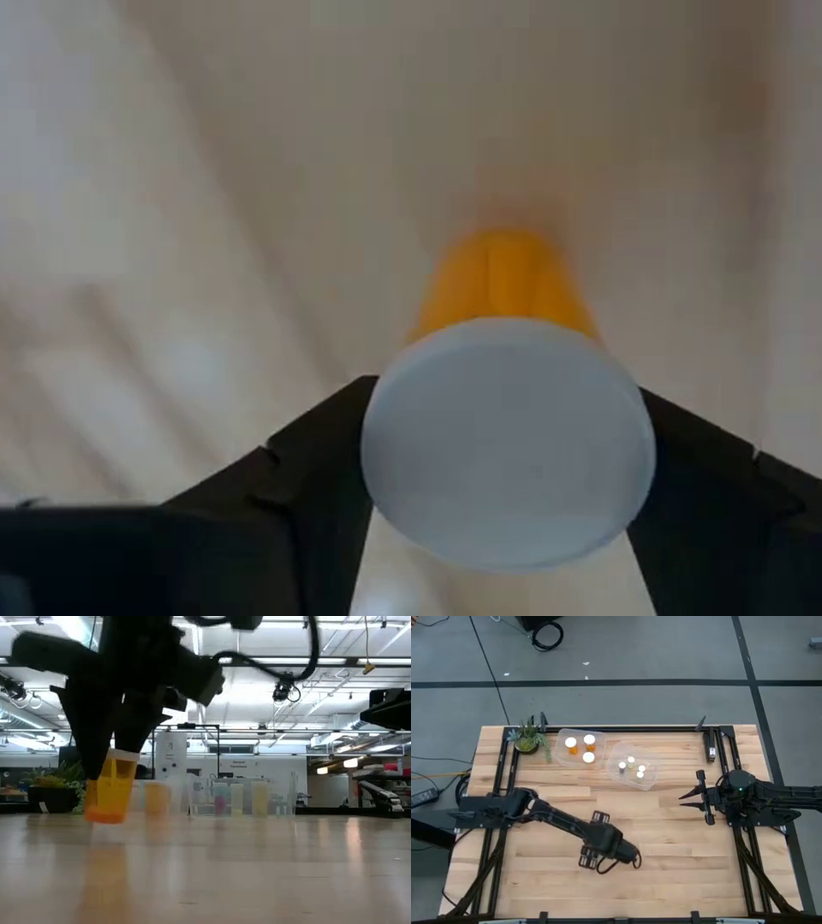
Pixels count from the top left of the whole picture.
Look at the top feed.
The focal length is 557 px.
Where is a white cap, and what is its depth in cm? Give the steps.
Position in the image: (507, 443)
Endpoints: (362, 444), (653, 444)
Apparent size = 653 - 362 = 291 px
True size: about 4.1 cm
Depth = focal length * true size / apparent size = 557 * 4.1 / 291 = 7.8 cm
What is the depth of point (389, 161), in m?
0.141
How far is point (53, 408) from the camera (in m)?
0.229
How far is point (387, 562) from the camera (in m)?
0.252
